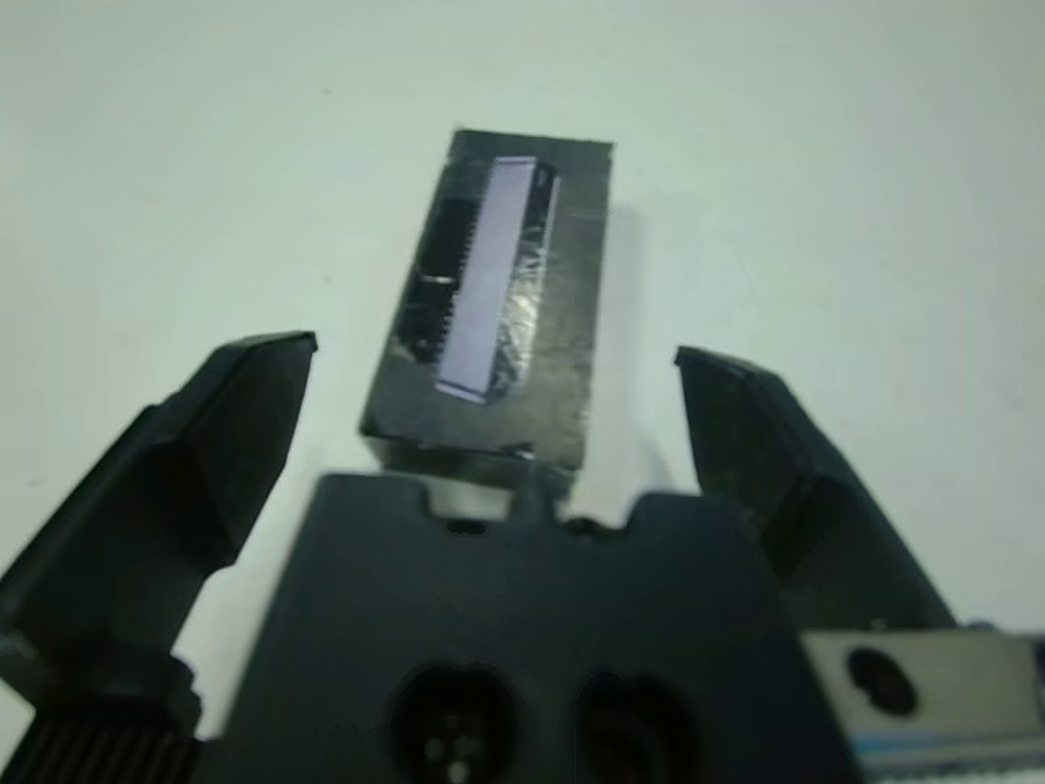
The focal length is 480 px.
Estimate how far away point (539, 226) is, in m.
0.136
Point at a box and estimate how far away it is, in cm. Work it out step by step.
Position in the image: (484, 368)
Edge pixels: (400, 300), (595, 320)
Size in the image = sqrt((595 - 400)^2 + (320 - 300)^2) = 196 px
Actual size: about 5.0 cm
Depth = focal length * actual size / size in the image = 480 * 5.0 / 196 = 12.2 cm
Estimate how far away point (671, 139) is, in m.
0.191
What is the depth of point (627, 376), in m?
0.144
